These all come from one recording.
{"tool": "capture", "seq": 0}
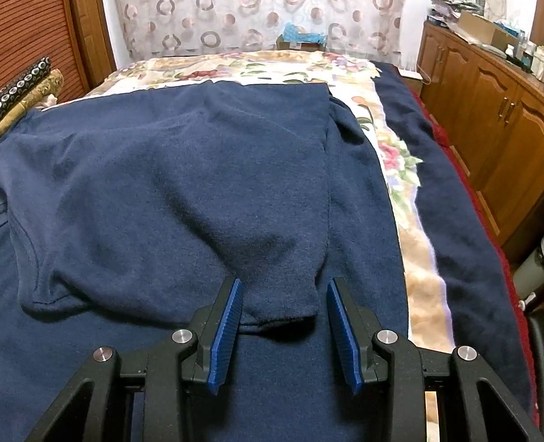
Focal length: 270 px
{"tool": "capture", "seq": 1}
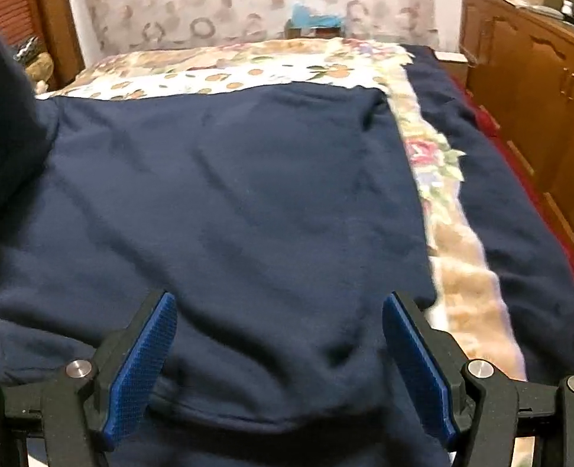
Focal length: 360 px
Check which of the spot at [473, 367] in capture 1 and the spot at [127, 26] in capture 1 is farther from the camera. It would be the spot at [127, 26] in capture 1.
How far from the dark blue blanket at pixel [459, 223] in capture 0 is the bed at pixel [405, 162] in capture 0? ~8.1 inches
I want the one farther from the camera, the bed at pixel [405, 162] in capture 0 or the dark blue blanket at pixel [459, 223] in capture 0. Probably the bed.
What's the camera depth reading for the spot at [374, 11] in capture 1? Depth: 67.5 inches.
